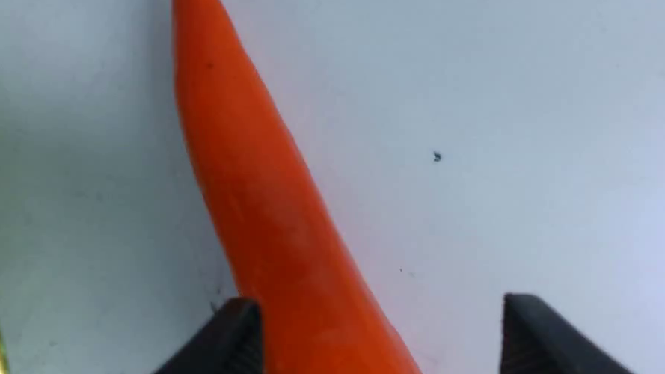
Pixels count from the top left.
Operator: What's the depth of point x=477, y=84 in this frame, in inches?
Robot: Roughly 7.2 in.
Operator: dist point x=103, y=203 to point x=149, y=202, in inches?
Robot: Roughly 0.5 in.
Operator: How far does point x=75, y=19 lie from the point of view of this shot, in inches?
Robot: Roughly 7.2 in.
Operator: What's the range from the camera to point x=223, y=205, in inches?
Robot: Roughly 6.5 in.
